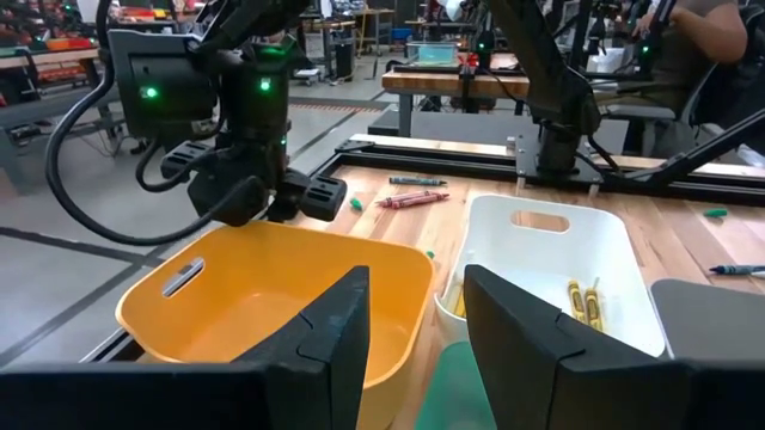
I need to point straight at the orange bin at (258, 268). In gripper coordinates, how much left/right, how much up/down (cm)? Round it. left: 13 and down: 12
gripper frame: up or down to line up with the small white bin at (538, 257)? down
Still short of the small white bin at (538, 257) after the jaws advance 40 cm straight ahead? No.
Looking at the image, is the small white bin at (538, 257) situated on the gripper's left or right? right
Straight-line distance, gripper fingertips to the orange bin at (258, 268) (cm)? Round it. 29
